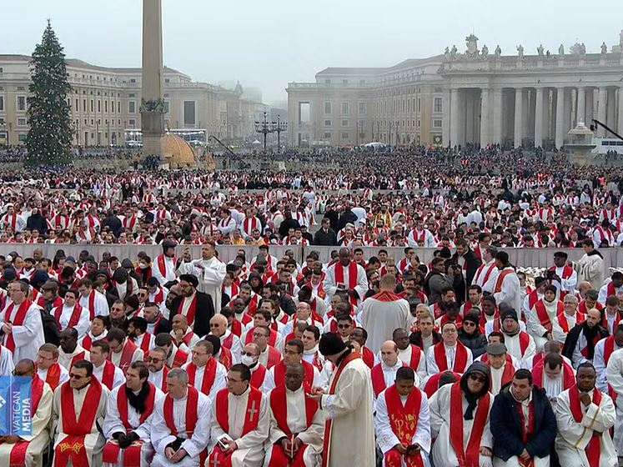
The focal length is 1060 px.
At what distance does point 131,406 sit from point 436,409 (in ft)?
7.97

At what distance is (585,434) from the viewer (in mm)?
8198

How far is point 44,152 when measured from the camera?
57968 millimetres

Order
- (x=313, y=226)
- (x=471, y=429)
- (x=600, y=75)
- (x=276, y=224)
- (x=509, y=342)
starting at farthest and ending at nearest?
(x=600, y=75) → (x=313, y=226) → (x=276, y=224) → (x=509, y=342) → (x=471, y=429)

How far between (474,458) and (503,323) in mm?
2507

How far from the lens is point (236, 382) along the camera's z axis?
818cm

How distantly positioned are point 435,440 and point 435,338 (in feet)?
6.80

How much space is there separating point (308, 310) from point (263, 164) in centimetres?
4828

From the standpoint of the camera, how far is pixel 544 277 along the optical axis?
14.0m

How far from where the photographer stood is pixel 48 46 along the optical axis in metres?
59.4

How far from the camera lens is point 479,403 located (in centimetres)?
812

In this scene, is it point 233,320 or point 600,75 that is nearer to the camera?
point 233,320

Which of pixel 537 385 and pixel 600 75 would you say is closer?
pixel 537 385

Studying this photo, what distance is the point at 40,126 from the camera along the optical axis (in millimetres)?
58094

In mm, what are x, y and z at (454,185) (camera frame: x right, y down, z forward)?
(5079, -1708, 37750)

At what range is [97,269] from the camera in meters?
14.3

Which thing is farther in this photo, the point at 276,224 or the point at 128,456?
the point at 276,224

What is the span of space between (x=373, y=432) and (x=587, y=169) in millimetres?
43016

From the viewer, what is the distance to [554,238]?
20.1 metres

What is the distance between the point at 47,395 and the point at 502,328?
4511mm

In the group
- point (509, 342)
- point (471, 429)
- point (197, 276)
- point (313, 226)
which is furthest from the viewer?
point (313, 226)

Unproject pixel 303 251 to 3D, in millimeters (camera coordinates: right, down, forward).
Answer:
(-146, 315, 18658)

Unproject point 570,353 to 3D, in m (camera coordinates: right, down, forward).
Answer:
(2.65, 1.22, 10.80)
